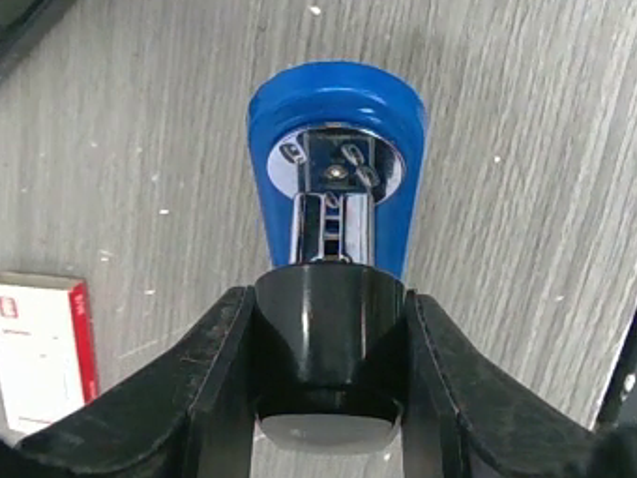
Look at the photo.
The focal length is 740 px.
The distance of the surface at [173, 145] from the surface at [353, 75] is about 14.6cm.
The surface at [103, 194] has a depth from the camera of 28.4cm.
Going straight from the surface at [103, 194] to the surface at [385, 147] covers 17.1cm.
The range from the camera to the surface at [295, 347] is 12.1cm.
Between the surface at [454, 302] and the surface at [385, 147], the one that lies farther from the camera is the surface at [454, 302].
Of the two, the surface at [353, 75] and the surface at [173, 145], the one nearest the camera is the surface at [353, 75].
Along the camera's viewing axis, the surface at [210, 265] is 28.2cm out.
